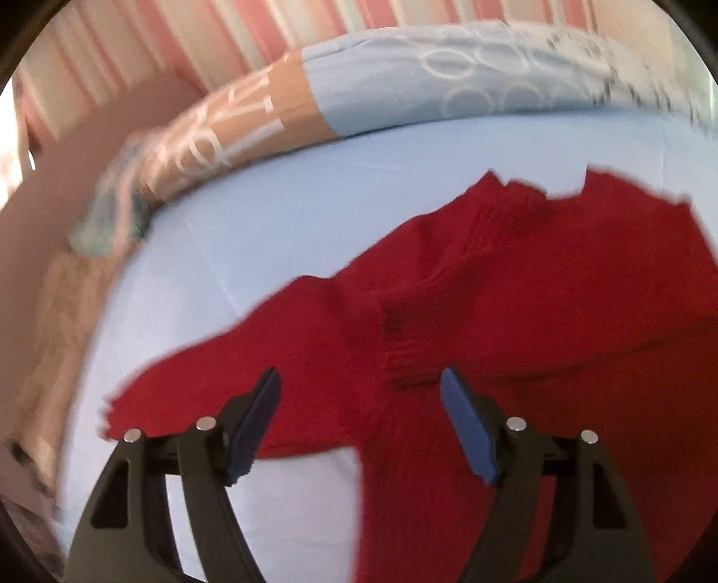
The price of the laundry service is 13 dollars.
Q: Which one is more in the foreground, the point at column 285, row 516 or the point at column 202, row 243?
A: point at column 285, row 516
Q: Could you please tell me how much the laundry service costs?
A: The laundry service costs 13 dollars.
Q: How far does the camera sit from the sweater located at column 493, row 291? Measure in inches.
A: 7.5
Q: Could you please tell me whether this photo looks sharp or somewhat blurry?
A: The photo looks somewhat soft and blurry.
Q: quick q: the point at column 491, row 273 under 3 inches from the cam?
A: No.
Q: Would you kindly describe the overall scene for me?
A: A red knit garment is spread out on a light blue surface, with one sleeve stretched to the left. A rolled or padded border in orange, blue and pale tones curves around the far edge, and striped fabric hangs behind it. Two dark gripper fingers with blue pads reach in from the bottom.
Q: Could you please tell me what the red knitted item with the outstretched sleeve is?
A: It appears to be a red sweater.
